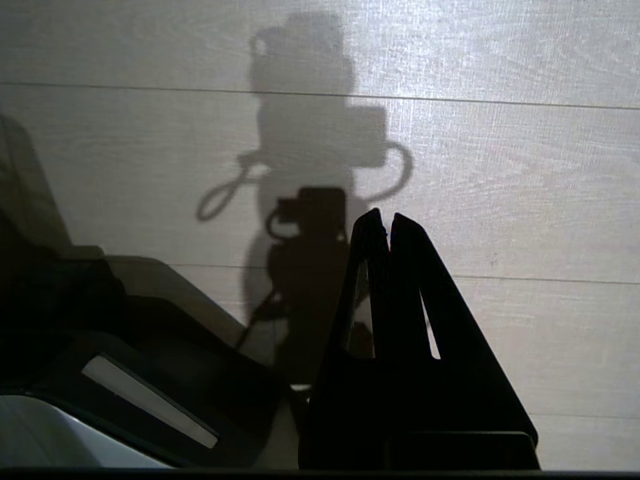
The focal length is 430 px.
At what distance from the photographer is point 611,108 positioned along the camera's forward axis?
0.409 m

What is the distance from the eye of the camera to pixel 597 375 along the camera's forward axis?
0.514m

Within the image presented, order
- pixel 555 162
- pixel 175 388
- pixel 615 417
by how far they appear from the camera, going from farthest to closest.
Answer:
pixel 615 417
pixel 555 162
pixel 175 388

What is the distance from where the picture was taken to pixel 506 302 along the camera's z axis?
0.493 m

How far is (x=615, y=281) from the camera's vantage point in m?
0.470

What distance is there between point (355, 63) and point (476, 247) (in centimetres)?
23.8

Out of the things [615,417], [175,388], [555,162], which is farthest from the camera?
[615,417]

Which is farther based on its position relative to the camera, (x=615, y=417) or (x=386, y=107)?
(x=615, y=417)

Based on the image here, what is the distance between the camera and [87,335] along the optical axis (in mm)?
345

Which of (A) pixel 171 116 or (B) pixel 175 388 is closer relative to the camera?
(B) pixel 175 388

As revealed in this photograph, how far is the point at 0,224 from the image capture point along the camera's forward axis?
521 mm

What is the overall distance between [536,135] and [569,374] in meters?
0.308

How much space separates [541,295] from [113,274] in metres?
0.508

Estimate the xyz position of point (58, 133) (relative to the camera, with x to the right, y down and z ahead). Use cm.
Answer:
(-27.7, -11.4, 47.7)

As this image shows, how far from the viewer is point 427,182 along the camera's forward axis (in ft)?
1.493

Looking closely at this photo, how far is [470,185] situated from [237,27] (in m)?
0.285

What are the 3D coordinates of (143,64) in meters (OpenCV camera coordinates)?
(-0.177, -0.176, 0.444)

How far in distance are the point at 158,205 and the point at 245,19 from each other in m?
0.218

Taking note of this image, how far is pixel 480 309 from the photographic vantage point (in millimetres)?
499

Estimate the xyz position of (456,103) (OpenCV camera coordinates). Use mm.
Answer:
(138, -139, 425)

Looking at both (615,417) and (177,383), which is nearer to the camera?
(177,383)

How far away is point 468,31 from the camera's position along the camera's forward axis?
0.401 metres

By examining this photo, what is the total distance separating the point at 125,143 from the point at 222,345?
263 millimetres
